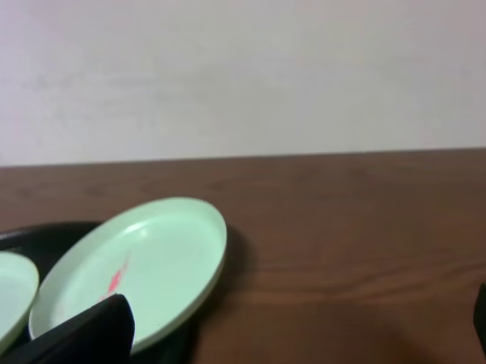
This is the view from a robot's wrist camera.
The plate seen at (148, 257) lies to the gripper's left.
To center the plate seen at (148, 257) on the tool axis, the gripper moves 0.150 m to the left and 0.138 m down.
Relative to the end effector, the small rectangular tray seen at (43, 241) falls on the left.
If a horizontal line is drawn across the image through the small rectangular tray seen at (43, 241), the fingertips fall below it.
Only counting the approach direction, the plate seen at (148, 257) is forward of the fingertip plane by 0.222 m.
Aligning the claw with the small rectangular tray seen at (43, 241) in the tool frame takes 0.292 m to the left and 0.148 m down.
